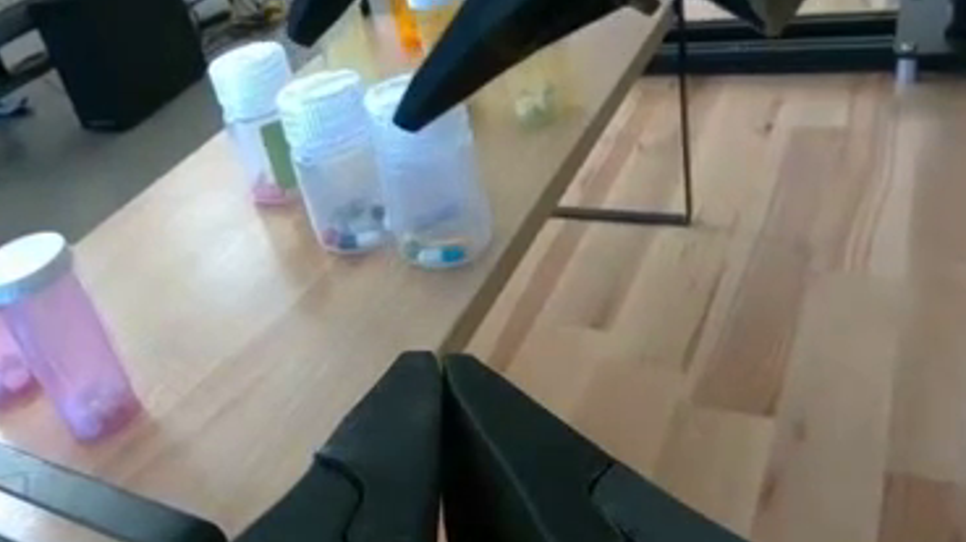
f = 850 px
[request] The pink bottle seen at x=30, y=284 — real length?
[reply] 6.3 cm.
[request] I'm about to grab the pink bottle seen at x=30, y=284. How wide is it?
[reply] 2.2 cm.
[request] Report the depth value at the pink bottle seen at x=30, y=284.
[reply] 23.1 cm.
